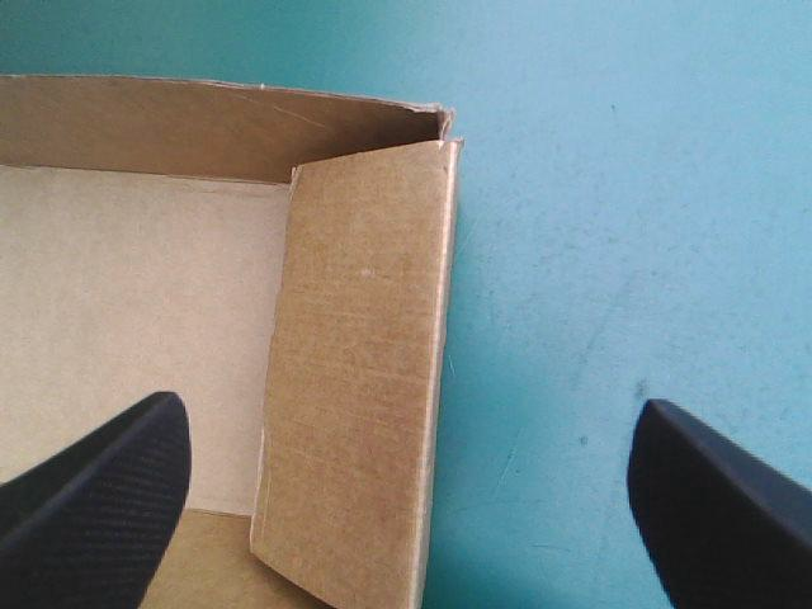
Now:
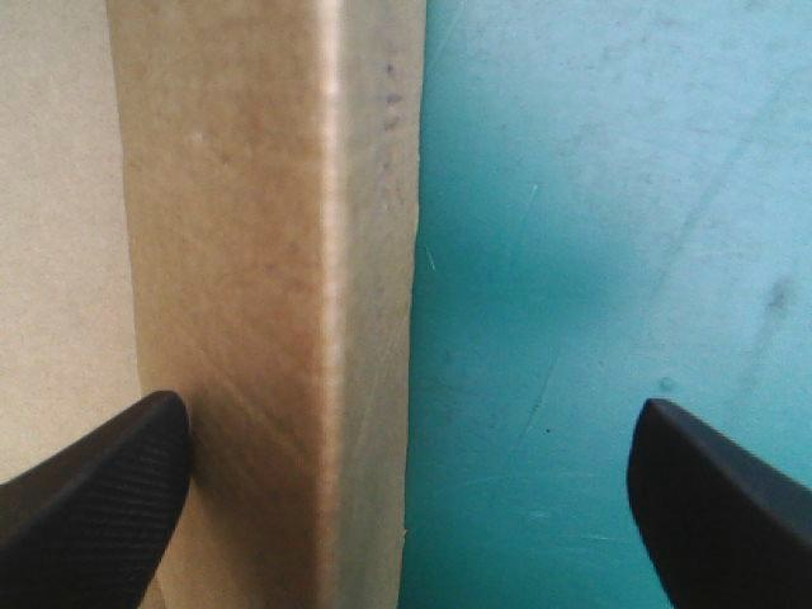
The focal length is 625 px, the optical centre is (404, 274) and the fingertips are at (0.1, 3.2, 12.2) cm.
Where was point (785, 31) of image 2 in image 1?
[629, 252]
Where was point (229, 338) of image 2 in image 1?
[374, 349]
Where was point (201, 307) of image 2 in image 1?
[352, 344]
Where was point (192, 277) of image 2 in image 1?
[346, 331]
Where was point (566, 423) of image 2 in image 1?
[527, 466]
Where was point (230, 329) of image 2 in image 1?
[376, 345]
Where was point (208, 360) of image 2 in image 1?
[354, 367]
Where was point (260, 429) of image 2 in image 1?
[393, 380]
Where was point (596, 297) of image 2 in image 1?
[541, 388]
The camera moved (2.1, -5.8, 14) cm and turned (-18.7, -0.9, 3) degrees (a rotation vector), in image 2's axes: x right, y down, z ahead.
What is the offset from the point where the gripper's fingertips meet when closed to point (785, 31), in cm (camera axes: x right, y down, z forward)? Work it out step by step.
Match in image 1: (629, 252)
Lens distortion: small
With the camera's turn undone = (629, 252) rotated by (18.7, 0.9, -3) degrees = (650, 23)
Parallax in x = 650 - 785 = -135 px
Pixels from centre = 650 - 404 = 246 px
Depth = (focal length · move right - pixels from centre · move ahead) / parallax = (625 · 2.1 - 246 · 14) / (-135) = (1312.5 - 3444) / (-135) = -2131.5 / (-135) = 15.8 cm
Right of the camera = (x - centre x) · depth / focal length = (785 - 404) · 15.8 / 625 = 9.6 cm
Down from the camera = (y - centre y) · depth / focal length = (31 - 274) · 15.8 / 625 = -6.1 cm
From the fingertips = (right, down, depth) - fingertips = (9.6, -6.1, 15.8) - (0.1, 3.2, 12.2) = (9.5, -9.3, 3.6) cm
Between the fingers? no
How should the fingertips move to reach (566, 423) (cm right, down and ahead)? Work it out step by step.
Match in image 1: (527, 466)
Lens distortion: small
With the camera's turn undone = (527, 466) rotated by (18.7, 0.9, -3) degrees = (536, 250)
Parallax in y = 250 - 423 = -173 px
Pixels from centre = 250 - 274 = -24 px
Depth = (focal length · move down - pixels from centre · move ahead) / parallax = (625 · (-5.8) - (-24) · 14) / (-173) = (-3625 - (-336)) / (-173) = -3289 / (-173) = 19.0 cm
Right of the camera = (x - centre x) · depth / focal length = (566 - 404) · 19.0 / 625 = 4.9 cm
Down from the camera = (y - centre y) · depth / focal length = (423 - 274) · 19.0 / 625 = 4.5 cm
From the fingertips = (right, down, depth) - fingertips = (4.9, 4.5, 19.0) - (0.1, 3.2, 12.2) = (4.8, 1.3, 6.8) cm
Between the fingers? no
